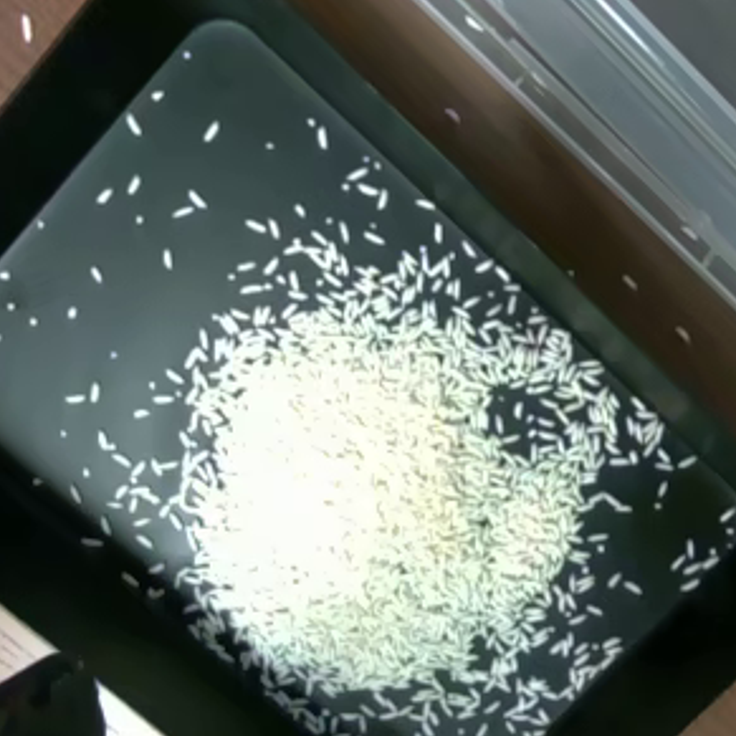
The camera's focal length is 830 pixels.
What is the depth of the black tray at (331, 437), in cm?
26.6
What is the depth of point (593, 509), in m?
0.281
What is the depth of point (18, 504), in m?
0.276
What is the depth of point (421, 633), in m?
0.288
